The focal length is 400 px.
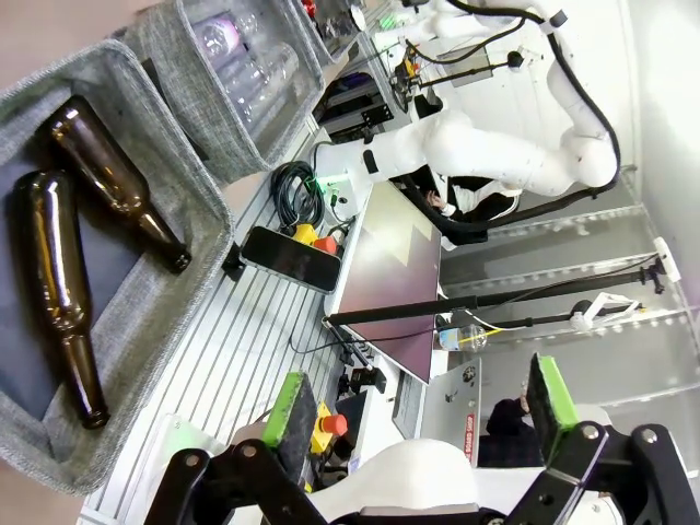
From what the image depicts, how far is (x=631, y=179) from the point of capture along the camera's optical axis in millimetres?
3177

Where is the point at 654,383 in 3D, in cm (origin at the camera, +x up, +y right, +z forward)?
(-79.4, 210.3, 208.2)

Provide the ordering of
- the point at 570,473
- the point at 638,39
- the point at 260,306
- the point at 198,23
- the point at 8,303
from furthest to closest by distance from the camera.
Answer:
the point at 638,39
the point at 260,306
the point at 198,23
the point at 8,303
the point at 570,473

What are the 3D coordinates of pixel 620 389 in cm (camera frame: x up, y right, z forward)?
(-84.3, 187.7, 221.2)

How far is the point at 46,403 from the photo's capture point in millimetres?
231

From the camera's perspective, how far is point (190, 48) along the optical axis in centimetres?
30.2

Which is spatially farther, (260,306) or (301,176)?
(301,176)

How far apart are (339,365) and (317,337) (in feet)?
0.37

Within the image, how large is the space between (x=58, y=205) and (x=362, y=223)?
83.0 centimetres

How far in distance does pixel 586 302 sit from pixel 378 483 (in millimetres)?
1342

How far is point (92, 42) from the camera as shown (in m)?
0.30

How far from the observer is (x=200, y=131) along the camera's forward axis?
1.176ft

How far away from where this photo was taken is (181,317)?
0.969 ft

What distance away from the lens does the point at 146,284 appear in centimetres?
34.4

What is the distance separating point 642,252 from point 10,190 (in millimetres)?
3711

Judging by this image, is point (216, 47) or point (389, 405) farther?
point (389, 405)

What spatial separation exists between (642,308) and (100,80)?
173.2cm

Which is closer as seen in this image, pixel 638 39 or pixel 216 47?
pixel 216 47

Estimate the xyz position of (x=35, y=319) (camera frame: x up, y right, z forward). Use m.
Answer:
(-0.040, -0.245, 0.237)

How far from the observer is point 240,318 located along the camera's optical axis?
26.33 inches

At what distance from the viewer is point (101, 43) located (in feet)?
0.76

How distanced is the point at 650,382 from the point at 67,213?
3.07 meters

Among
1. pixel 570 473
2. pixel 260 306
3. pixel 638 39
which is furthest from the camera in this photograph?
pixel 638 39
